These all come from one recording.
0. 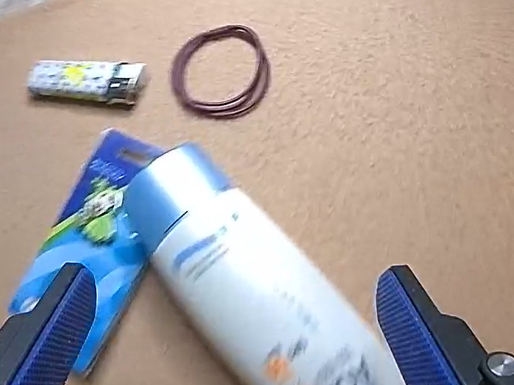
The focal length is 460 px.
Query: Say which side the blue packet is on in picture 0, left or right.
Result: left
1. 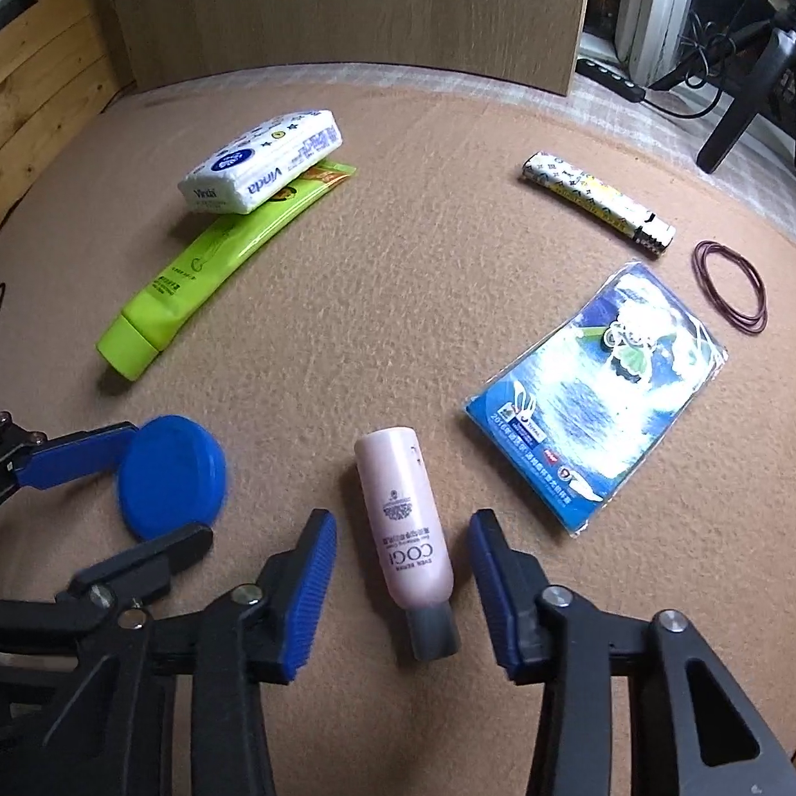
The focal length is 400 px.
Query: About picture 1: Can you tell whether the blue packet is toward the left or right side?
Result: right
